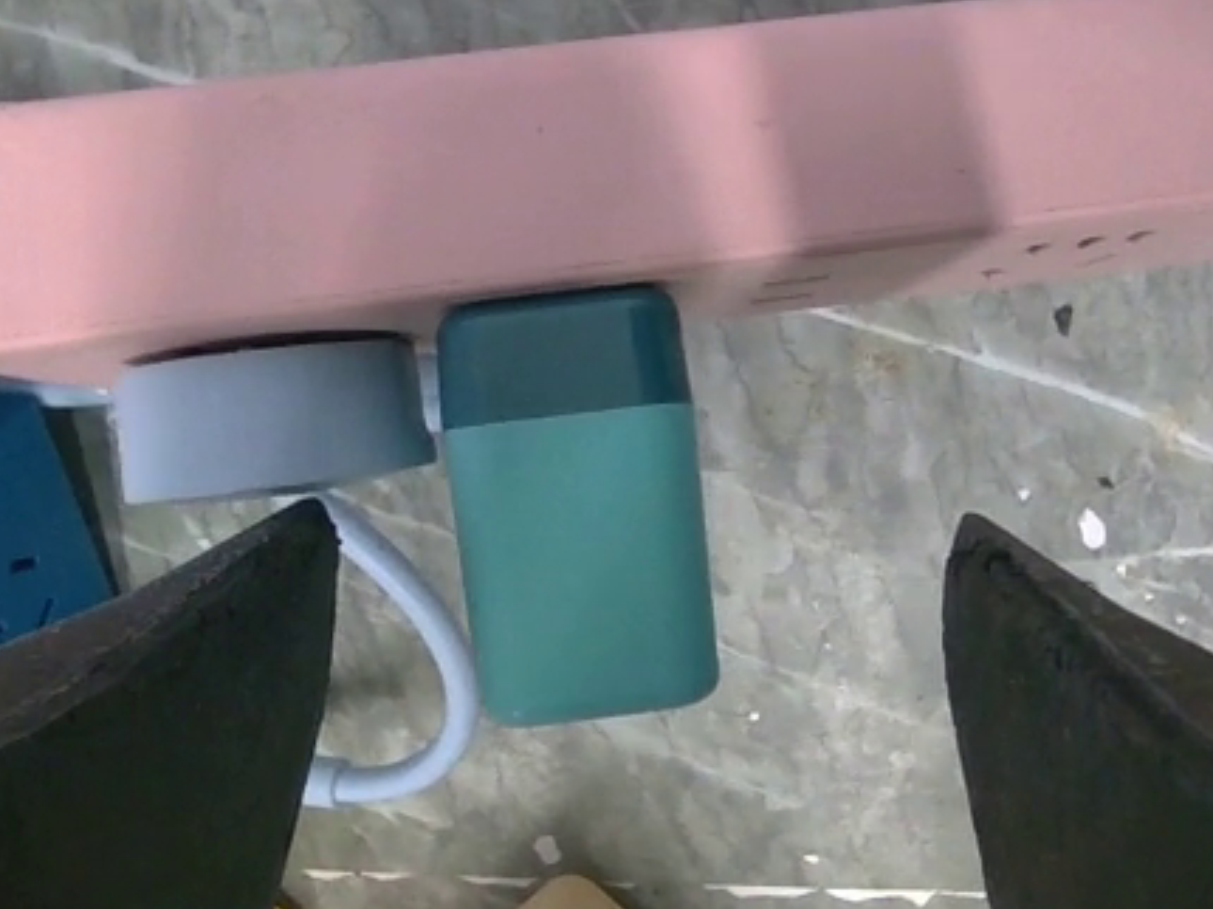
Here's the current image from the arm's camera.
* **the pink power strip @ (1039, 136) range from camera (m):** 0.13
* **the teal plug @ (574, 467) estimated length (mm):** 44
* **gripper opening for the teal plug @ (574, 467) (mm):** 25
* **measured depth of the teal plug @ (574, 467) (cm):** 13
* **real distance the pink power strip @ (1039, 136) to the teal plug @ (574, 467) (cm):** 6
